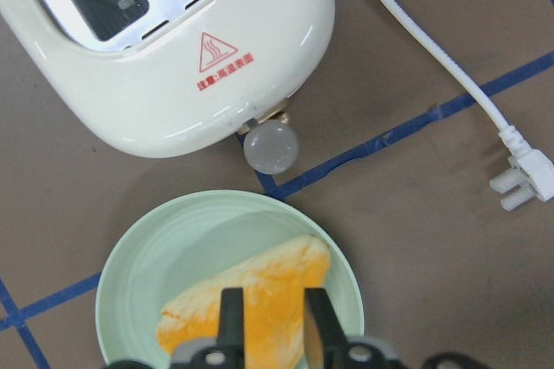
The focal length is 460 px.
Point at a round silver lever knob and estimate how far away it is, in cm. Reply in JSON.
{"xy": [272, 147], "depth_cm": 20.4}
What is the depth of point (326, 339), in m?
0.124
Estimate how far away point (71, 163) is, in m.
0.362
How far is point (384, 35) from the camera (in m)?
0.331
